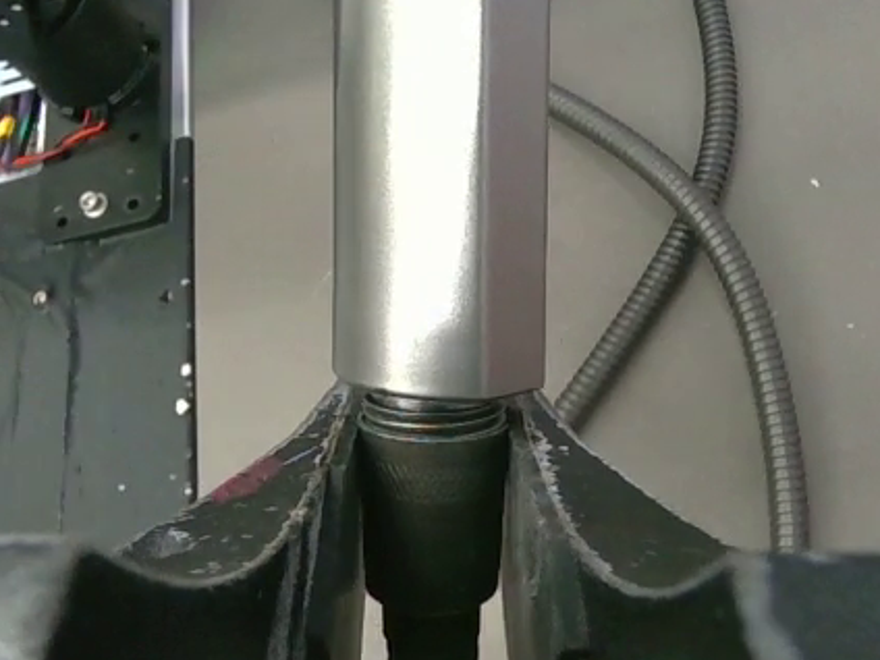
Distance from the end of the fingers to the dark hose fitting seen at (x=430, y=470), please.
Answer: About 3.6 cm straight-line.
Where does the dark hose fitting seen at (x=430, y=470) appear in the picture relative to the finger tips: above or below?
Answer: In the picture, the dark hose fitting seen at (x=430, y=470) is below the finger tips.
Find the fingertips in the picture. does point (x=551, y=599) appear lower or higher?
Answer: Point (x=551, y=599) is lower in the picture.
